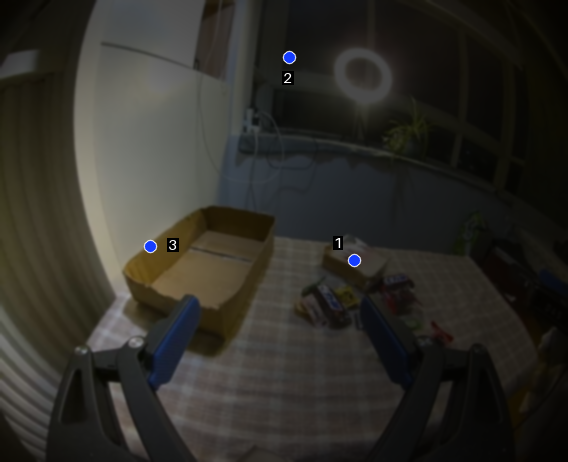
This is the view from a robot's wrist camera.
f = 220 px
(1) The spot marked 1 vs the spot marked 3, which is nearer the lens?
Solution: the spot marked 3
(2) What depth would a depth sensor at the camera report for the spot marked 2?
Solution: 45.2 inches
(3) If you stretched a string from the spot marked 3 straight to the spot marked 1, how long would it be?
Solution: 13.7 inches
